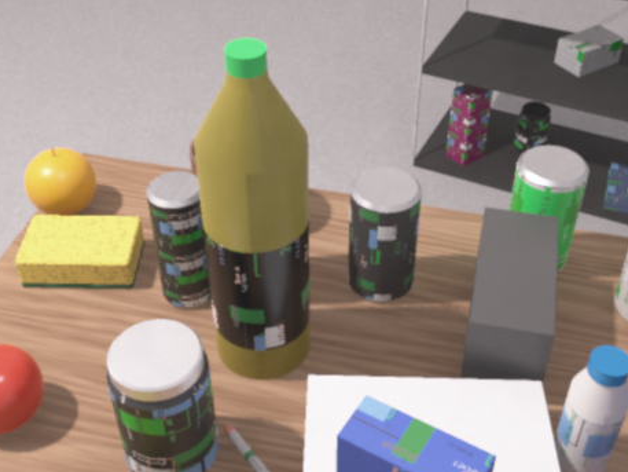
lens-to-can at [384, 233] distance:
801 mm
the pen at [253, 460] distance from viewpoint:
715 mm
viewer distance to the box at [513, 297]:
742 mm
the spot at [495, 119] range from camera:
2310 mm
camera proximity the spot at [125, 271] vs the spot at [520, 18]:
the spot at [125, 271]
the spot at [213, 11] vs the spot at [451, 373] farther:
the spot at [213, 11]
